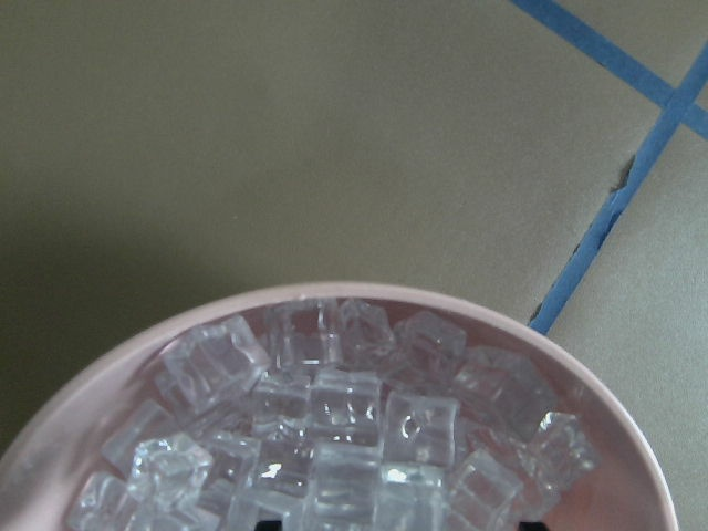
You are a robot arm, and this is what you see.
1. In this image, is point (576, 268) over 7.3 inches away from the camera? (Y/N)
Y
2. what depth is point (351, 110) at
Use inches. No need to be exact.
8 inches from the camera.
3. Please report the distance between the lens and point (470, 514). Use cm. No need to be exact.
About 18 centimeters from the camera.
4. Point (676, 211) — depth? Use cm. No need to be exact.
23 centimeters.
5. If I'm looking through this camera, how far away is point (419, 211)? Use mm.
Depth: 224 millimeters.
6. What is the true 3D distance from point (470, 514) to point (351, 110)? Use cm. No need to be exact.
~16 centimeters
